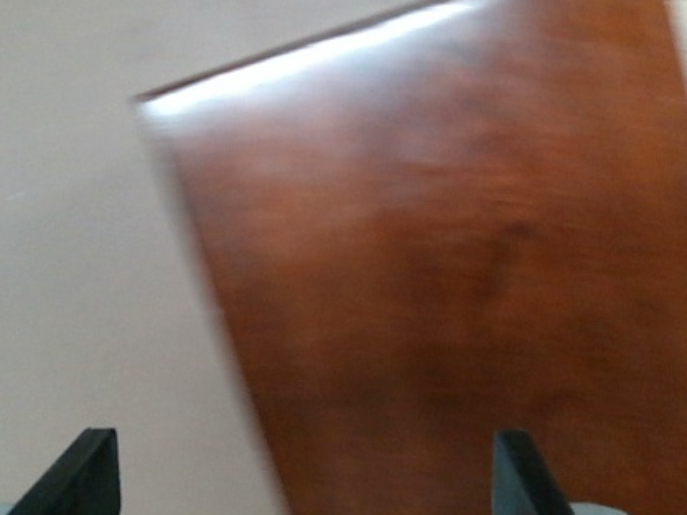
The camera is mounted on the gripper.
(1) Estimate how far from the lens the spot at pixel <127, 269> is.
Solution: 539 millimetres
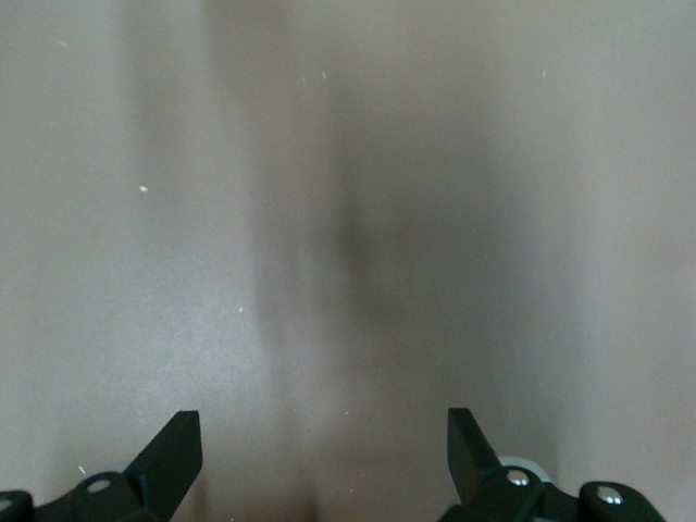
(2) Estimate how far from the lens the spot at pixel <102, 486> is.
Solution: 105 millimetres
